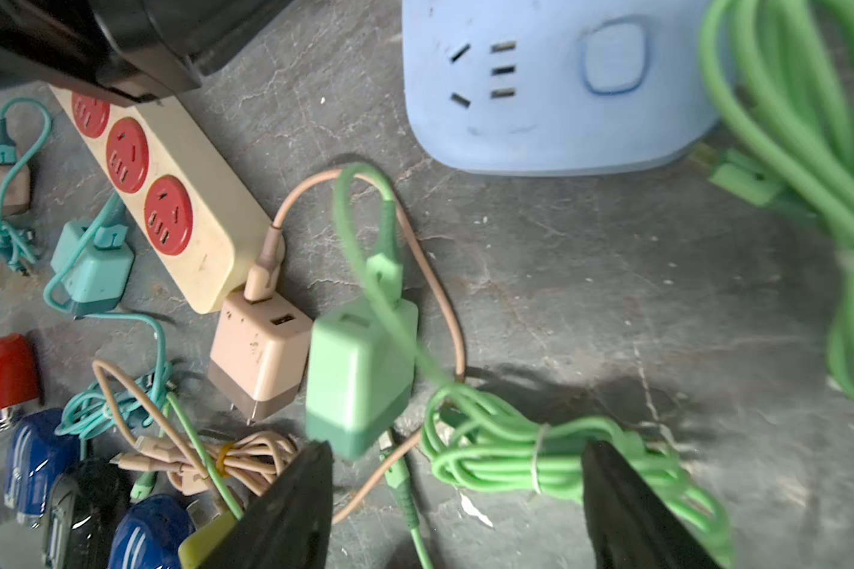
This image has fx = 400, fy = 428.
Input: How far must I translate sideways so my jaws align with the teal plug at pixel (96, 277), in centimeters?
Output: left by 22.9 centimeters
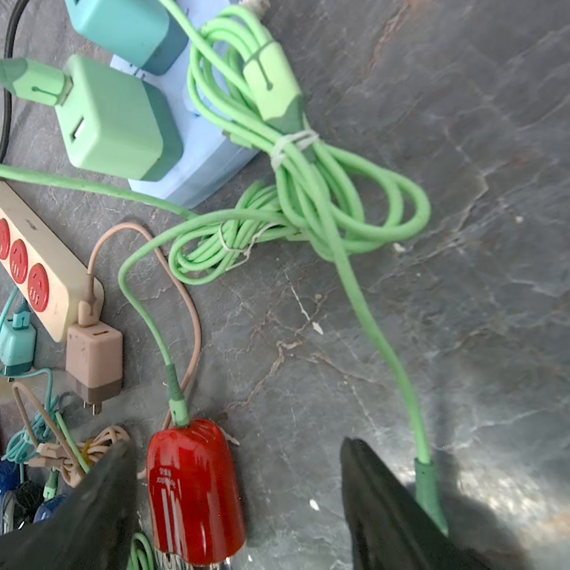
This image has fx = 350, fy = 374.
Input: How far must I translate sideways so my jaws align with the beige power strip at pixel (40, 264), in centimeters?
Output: left by 16.1 centimeters
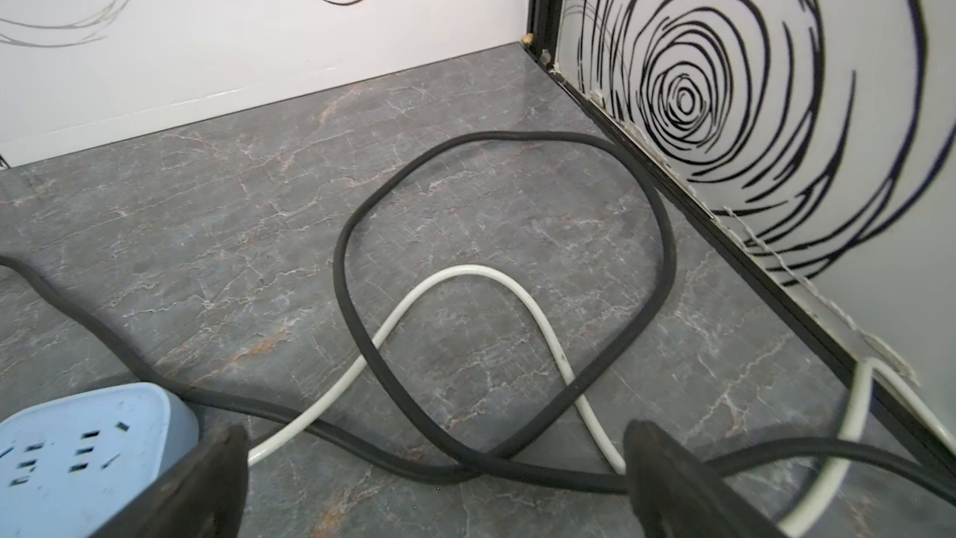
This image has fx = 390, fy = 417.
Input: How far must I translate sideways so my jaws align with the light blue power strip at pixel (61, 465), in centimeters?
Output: left by 16.7 centimeters
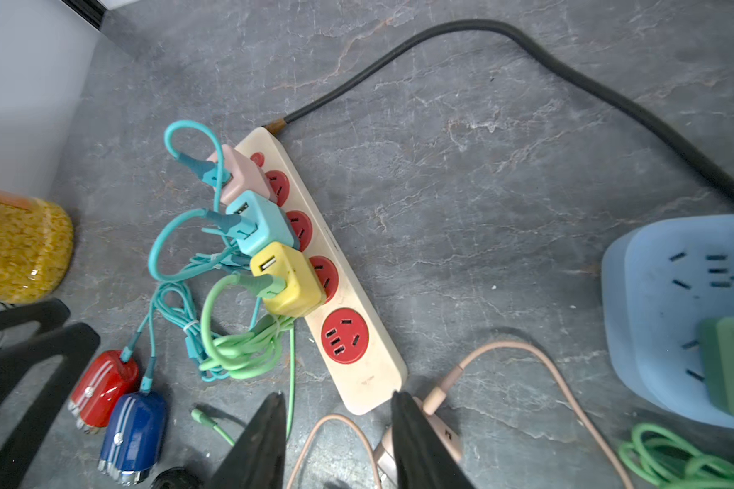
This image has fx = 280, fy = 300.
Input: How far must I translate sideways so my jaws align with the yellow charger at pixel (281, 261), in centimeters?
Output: left by 3.7 centimeters
